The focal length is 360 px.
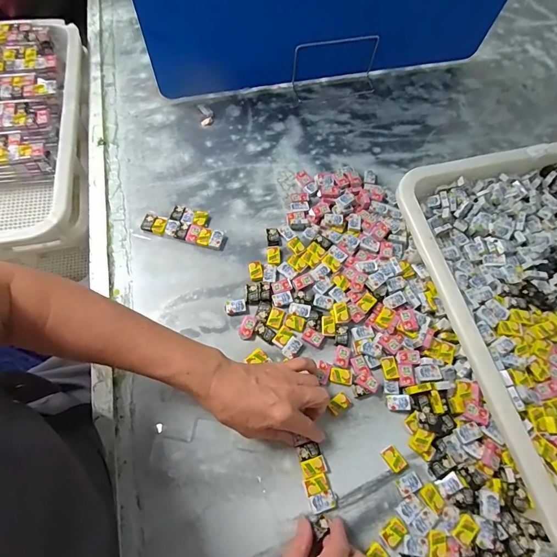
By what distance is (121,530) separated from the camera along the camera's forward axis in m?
0.367

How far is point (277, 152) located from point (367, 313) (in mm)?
307

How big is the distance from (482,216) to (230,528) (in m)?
0.498

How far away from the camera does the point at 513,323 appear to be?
43.7 cm

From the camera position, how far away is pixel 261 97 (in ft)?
2.129

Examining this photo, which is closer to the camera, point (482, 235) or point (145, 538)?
point (145, 538)

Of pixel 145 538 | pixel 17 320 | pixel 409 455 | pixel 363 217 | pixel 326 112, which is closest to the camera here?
pixel 17 320

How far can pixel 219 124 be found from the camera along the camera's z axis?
622 millimetres

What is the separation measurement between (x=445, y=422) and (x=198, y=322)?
32.1 centimetres

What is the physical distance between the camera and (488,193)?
50.4cm

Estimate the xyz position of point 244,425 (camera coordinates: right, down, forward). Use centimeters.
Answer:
(-3.4, 14.6, 35.2)

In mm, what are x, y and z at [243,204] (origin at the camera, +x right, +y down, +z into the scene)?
(-54, -115, 549)

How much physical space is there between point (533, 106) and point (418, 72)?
22.3 centimetres

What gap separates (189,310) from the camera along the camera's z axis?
0.472m

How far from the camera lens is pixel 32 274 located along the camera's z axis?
12.83 inches

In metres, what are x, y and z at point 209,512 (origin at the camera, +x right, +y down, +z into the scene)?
(-0.074, 0.249, 0.379)

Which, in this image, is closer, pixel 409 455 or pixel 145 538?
pixel 145 538

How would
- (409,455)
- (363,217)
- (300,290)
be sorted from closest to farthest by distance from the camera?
(409,455) < (300,290) < (363,217)

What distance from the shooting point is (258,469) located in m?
0.396

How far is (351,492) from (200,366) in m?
0.218

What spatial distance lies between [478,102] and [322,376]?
23.55 inches

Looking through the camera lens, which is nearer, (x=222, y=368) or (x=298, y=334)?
(x=222, y=368)

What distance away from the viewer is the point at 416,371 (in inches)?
16.91
